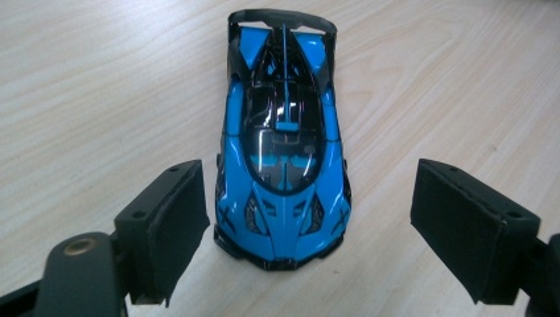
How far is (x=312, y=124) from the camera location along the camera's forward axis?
0.154 metres

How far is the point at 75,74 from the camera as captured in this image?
17.8cm

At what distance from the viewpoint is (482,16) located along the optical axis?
27.3 cm

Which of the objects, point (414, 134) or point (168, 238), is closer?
point (168, 238)

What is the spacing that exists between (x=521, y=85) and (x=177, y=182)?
28.7 centimetres

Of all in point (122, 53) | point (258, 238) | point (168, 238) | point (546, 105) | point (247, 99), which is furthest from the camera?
point (546, 105)

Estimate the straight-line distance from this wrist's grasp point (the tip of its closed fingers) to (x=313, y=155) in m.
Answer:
0.037

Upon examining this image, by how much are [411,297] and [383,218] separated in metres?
0.043

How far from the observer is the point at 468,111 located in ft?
0.705

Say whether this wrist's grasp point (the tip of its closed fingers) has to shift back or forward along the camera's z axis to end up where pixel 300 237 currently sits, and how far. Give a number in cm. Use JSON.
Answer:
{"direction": "forward", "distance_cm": 2.2}

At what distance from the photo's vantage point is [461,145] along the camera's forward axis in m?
0.199

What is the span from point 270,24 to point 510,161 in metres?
0.190

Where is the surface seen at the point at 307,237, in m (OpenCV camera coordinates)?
(0.013, 0.037, 0.136)

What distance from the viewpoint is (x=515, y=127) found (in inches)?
8.48

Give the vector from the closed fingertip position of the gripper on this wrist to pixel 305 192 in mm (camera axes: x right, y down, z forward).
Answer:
(3, 9, 28)

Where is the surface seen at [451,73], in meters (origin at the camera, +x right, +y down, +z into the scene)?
(0.138, -0.069, 0.230)

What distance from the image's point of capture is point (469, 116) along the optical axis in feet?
0.698

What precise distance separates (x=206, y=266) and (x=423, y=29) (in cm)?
25.6

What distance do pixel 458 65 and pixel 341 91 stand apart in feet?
0.373

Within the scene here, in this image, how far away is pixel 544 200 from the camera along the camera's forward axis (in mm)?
190

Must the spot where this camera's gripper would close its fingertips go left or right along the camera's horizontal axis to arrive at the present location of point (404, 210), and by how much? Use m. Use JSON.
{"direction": "right", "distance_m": 0.065}

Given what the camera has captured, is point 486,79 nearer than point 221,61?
No

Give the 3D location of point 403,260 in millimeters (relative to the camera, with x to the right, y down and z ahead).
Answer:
(68, 56, 158)

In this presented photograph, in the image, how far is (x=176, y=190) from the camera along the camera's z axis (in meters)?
0.078

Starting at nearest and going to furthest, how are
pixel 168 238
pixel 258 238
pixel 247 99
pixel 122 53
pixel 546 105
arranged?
pixel 168 238 → pixel 258 238 → pixel 247 99 → pixel 122 53 → pixel 546 105

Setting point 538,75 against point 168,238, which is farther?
point 538,75

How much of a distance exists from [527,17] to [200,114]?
33.4cm
